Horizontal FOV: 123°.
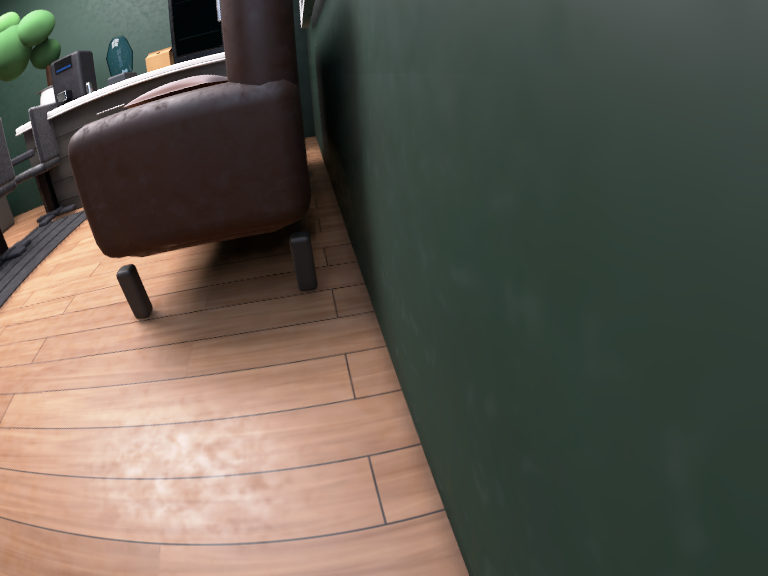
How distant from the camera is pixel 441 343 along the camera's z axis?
412 mm

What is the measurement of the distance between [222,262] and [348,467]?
3.082 feet

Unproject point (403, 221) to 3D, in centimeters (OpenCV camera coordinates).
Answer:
(2.7, -9.3, 49.5)

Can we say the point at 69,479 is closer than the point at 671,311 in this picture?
No

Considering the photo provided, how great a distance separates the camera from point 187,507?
495 millimetres

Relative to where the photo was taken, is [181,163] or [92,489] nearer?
[92,489]

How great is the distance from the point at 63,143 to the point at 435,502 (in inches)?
132.95

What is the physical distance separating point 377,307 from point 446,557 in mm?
594

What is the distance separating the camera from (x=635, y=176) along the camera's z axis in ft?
0.37

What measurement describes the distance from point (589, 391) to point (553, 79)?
162 millimetres

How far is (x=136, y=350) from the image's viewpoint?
2.759ft

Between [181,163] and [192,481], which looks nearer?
[192,481]

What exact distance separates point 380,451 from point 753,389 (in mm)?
620

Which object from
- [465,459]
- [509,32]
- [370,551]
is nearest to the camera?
[509,32]

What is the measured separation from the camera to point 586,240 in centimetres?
15.1

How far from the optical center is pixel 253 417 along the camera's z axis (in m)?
0.68

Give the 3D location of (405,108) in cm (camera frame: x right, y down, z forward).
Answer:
(2.6, -21.4, 38.8)

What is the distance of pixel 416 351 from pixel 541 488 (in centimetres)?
34.1

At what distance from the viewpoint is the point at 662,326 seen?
0.364 feet

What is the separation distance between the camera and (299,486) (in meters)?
0.55

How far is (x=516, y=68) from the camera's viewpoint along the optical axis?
0.558 ft

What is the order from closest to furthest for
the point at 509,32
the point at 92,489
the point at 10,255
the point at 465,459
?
the point at 509,32, the point at 465,459, the point at 92,489, the point at 10,255

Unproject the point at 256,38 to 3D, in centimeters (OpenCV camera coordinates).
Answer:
(-28.3, -55.5, 62.3)
